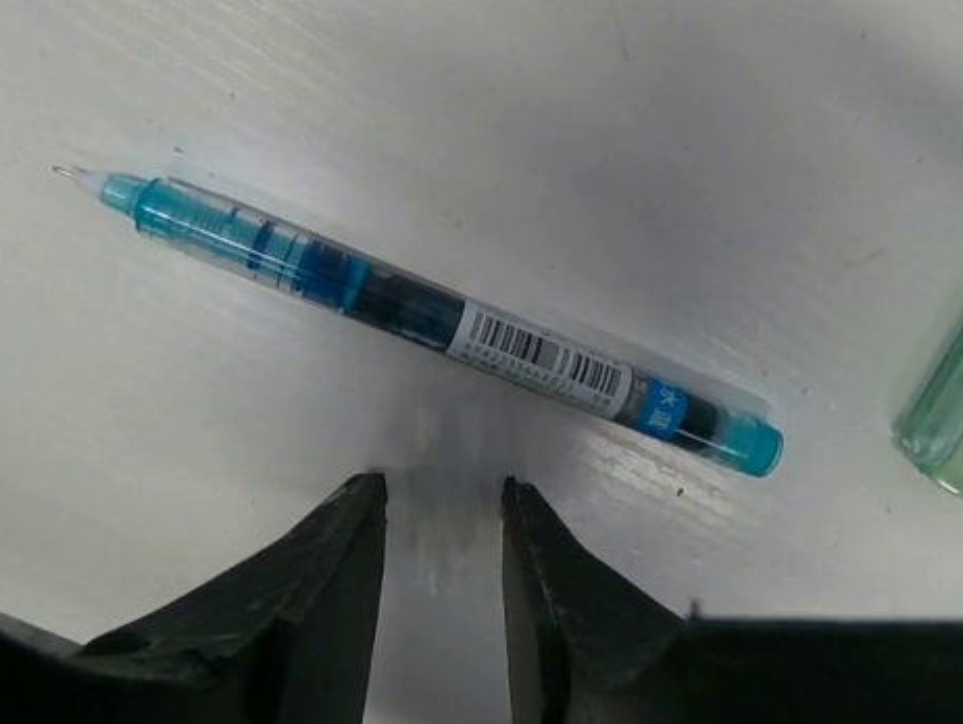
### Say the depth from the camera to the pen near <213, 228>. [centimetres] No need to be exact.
12 cm or so.

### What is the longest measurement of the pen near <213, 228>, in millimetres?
123 mm end to end.

